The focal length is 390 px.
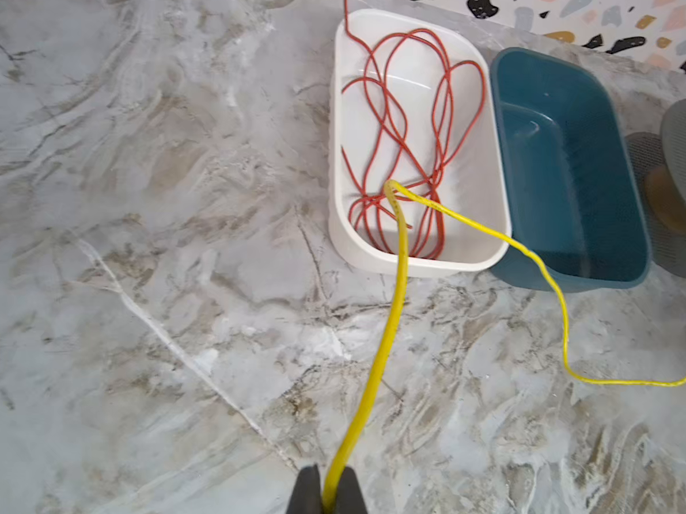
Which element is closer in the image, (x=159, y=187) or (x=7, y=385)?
(x=7, y=385)

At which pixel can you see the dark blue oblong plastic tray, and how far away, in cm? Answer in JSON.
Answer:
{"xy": [564, 178], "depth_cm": 48.0}

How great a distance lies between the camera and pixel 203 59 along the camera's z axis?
1.274ft

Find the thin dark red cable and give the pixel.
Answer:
(384, 106)

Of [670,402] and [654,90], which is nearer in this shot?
[670,402]

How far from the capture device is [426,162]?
420 mm

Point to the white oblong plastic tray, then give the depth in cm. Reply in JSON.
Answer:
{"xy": [475, 178], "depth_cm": 39.5}

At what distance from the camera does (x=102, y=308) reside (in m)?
0.293

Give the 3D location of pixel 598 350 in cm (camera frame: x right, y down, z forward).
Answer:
(27.1, 9.4, 41.9)

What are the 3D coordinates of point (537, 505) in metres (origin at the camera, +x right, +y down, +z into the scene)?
(0.174, 0.208, 0.345)

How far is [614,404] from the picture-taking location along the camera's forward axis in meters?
0.404

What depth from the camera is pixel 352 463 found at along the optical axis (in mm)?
310

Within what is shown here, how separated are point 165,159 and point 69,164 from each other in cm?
7.4

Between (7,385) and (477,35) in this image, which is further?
(477,35)

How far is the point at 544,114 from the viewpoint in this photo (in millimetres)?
498

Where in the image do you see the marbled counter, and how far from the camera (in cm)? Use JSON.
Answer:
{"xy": [86, 267], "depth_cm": 29.8}

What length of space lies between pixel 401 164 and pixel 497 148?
3.67 inches

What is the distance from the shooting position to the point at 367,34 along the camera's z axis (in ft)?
1.304

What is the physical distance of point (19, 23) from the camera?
0.345m

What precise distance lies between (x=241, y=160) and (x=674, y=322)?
1.702 ft

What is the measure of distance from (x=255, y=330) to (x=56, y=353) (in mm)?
143
